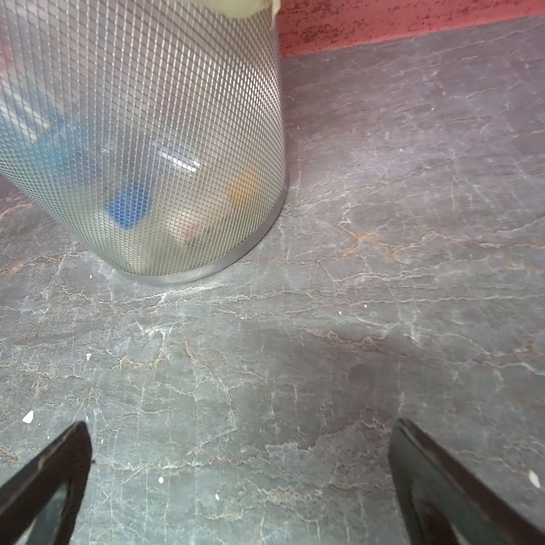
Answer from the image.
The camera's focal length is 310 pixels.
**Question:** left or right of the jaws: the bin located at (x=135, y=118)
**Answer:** Left, no doubt.

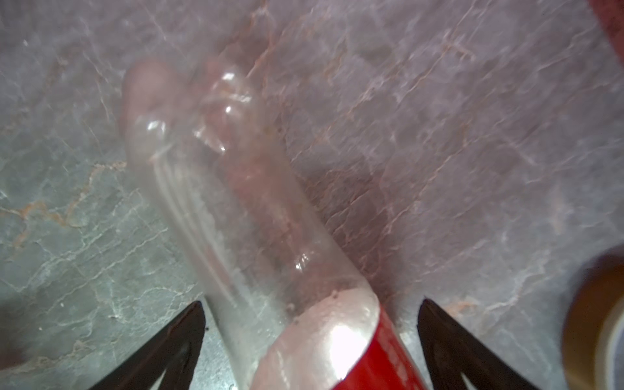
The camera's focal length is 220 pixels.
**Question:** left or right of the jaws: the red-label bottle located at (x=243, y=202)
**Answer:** Left, no doubt.

